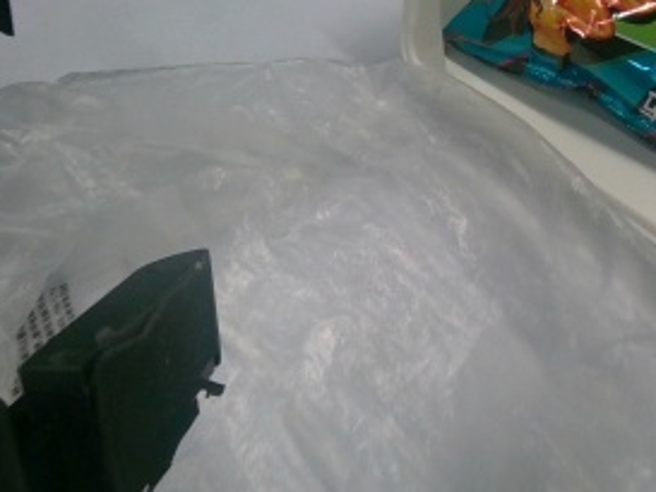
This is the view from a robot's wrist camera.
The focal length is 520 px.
Need depth of the bin at 424,18 from the camera. Roughly 24.7 cm
From this vantage point, how far off is the spot at pixel 488,147? Roughly 23.4 cm
Measure the bin at 424,18 to the plastic bag at 368,219, straight line. Roughly 10.4 cm
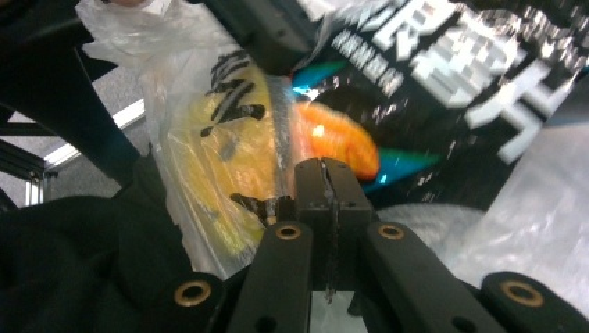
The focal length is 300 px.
Need depth of the spot at pixel 93,246 from the camera. Roughly 28.6 cm
From this vantage point, how far off is the spot at pixel 127,176? Roughly 49.5 cm
Measure the spot at pixel 107,189 to the spot at pixel 93,246, straight line. Roughly 96.9 cm
